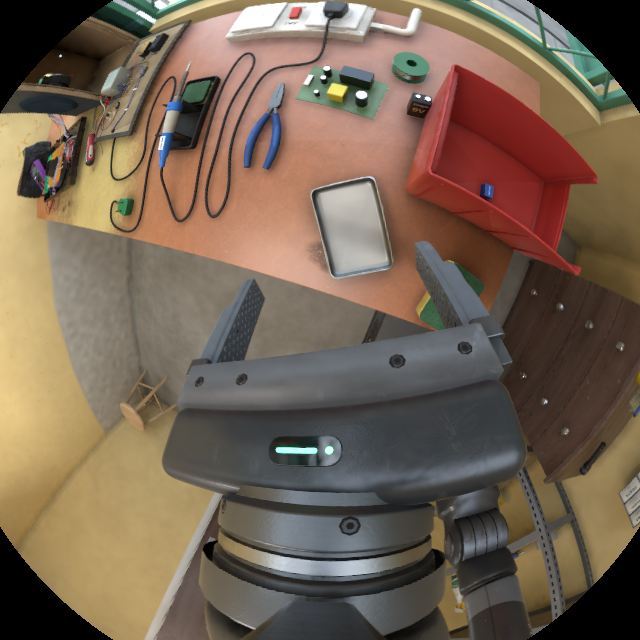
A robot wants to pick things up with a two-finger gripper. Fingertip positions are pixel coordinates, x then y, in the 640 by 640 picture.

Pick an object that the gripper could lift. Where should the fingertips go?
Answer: [[252, 124], [291, 124]]

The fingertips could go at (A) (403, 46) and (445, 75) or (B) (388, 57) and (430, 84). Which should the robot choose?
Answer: B

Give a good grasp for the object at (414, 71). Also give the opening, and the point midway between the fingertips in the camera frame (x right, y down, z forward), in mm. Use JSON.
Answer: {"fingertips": [[385, 62], [433, 78]], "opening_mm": 76, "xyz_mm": [133, -371, 173]}

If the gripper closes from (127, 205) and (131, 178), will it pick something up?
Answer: No

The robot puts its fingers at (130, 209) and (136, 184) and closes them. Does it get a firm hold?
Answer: No

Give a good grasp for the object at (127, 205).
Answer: [[126, 219], [128, 193]]

